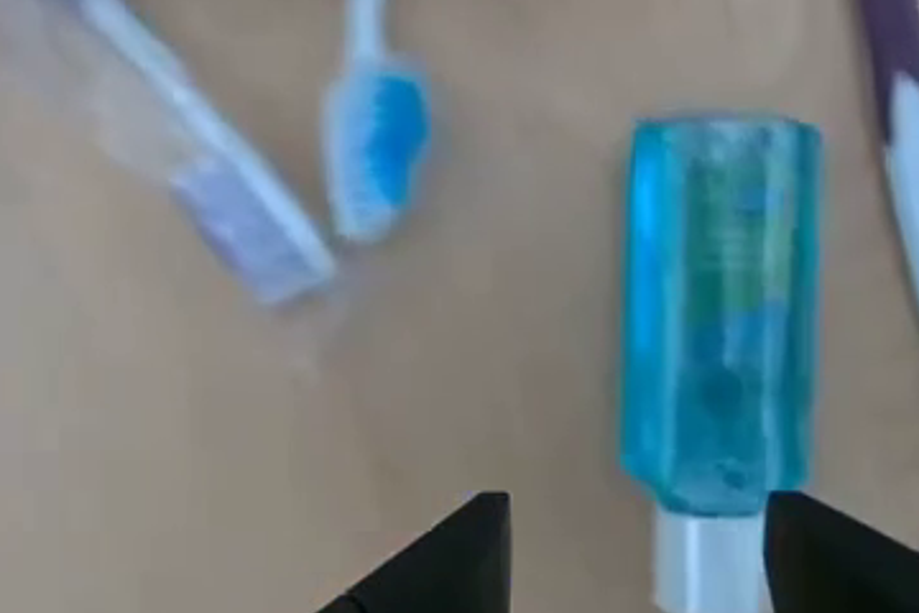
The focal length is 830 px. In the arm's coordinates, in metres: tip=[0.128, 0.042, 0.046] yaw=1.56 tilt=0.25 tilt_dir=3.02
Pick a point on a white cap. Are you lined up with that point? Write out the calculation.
White cap: pixel (710, 570)
Going straight down, the gripper lands at: (603, 444)
Gap right in the picture ≈ 0.018 m
Gap up in the picture ≈ -0.019 m
Picture right, in the arm's axes = (cos(yaw), sin(yaw)) = (cos(1.56), sin(1.56)) = (0.011, 1.000)
Picture up, in the arm's axes = (-sin(yaw), cos(yaw)) = (-1.000, 0.011)
Move = gap right × picture right + gap up × picture up = 0.018 × (0.011, 1.000) + (-0.019) × (-1.000, 0.011) = (0.019, 0.018) m
New position = tip + move = (0.128, 0.042) + (0.019, 0.018) = (0.147, 0.060) m
Distance to move = √(0.019² + 0.018²) = 0.026 m
Lined up (within 0.02 m)? 0.026 ≥ 0.02, so no
